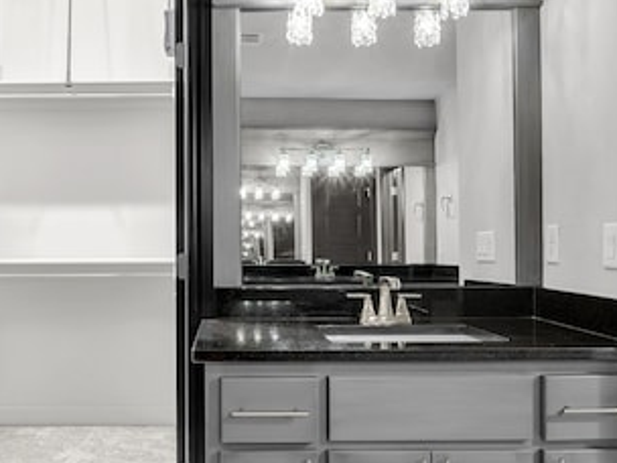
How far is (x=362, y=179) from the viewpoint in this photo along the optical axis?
8.06 ft

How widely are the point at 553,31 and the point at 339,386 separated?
1.28 m

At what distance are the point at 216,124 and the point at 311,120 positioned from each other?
30cm

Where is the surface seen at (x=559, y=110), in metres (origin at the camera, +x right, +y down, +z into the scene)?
(0.71, -0.35, 2.29)

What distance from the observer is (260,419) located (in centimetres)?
173

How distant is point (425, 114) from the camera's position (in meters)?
2.45

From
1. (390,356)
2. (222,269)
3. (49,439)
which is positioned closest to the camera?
(390,356)

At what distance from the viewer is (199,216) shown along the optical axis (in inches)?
92.2

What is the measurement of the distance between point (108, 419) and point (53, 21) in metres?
2.08

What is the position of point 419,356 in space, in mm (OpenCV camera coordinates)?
(246, 283, 1777)

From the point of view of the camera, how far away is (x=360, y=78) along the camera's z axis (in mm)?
2442

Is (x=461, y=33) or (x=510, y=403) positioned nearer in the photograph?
(x=510, y=403)

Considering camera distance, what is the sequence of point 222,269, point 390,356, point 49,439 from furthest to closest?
point 49,439 → point 222,269 → point 390,356

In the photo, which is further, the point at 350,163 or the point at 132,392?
the point at 132,392

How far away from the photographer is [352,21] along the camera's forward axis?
95.0 inches

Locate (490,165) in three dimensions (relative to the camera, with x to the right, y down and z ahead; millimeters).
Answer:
(556, -205, 2447)

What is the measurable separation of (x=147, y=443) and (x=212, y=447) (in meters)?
2.12

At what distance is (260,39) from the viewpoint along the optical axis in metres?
2.38

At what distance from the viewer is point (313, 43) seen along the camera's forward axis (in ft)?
7.88

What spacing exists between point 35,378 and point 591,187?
2960mm

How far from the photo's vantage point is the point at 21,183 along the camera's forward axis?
385 centimetres

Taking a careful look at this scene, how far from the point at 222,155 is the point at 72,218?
1823 millimetres

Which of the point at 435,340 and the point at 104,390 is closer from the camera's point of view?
the point at 435,340
